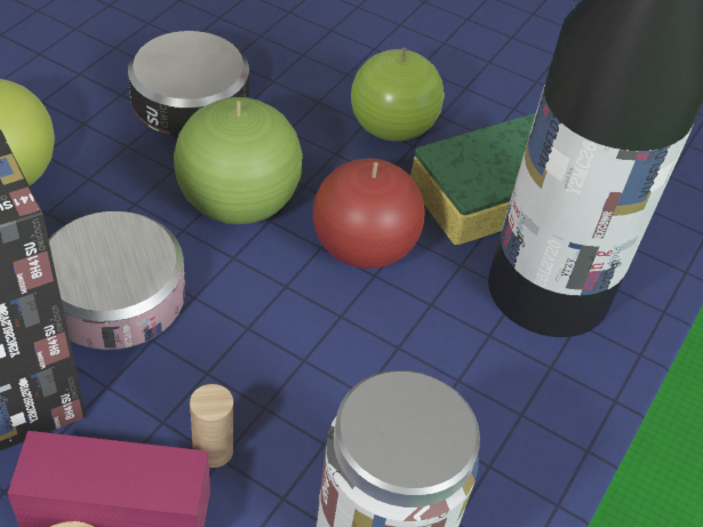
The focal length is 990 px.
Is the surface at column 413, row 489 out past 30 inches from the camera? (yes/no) No.
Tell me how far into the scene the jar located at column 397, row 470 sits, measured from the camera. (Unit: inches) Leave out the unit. 16
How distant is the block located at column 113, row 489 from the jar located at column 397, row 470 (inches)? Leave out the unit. 6
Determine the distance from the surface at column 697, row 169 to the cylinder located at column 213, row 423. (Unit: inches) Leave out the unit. 16
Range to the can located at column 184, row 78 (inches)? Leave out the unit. 27
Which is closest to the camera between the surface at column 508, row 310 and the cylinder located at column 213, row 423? cylinder located at column 213, row 423
